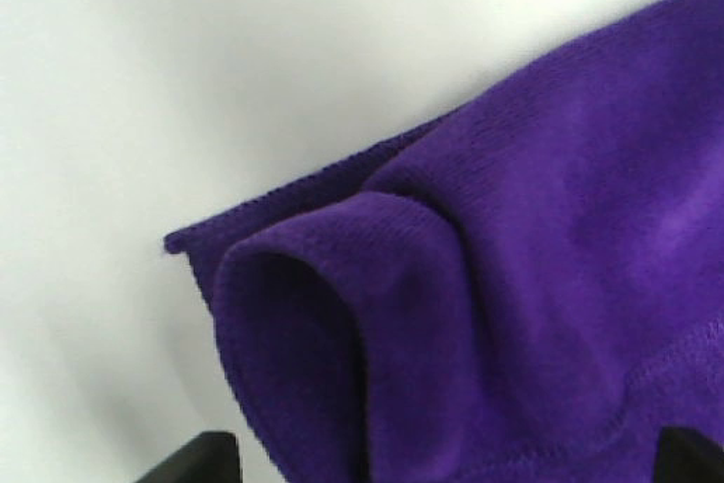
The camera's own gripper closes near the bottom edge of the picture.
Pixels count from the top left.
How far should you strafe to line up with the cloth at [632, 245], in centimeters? Right: 5.2 cm
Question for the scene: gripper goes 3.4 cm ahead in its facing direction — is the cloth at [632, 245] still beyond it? Yes
